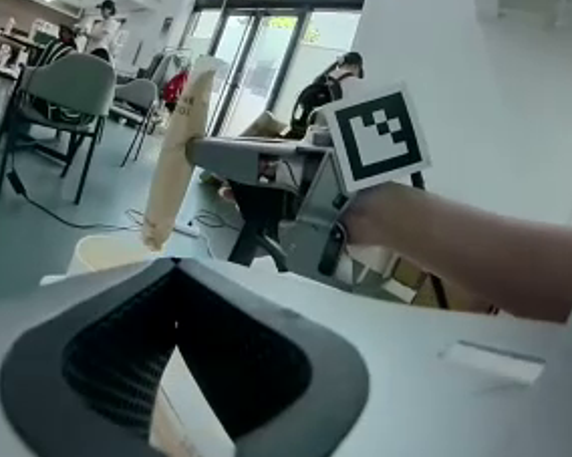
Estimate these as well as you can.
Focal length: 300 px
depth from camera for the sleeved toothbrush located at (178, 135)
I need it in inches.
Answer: 10 in
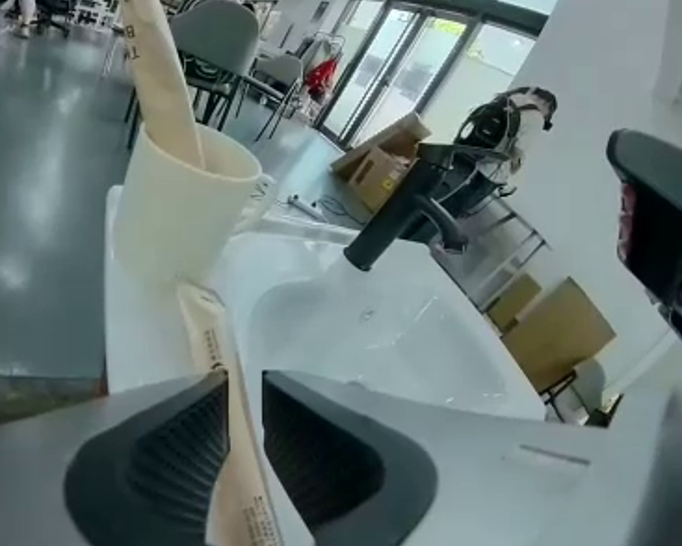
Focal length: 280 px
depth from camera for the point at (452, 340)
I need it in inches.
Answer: 19 in
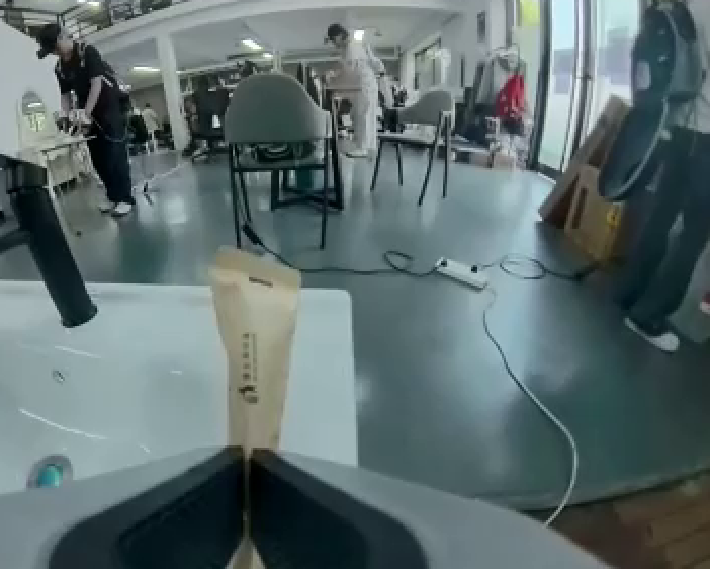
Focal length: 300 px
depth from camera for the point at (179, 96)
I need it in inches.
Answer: 180 in
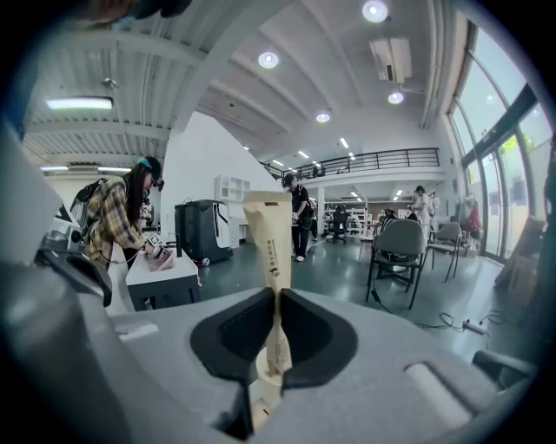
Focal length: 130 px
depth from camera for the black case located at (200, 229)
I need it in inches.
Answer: 72 in
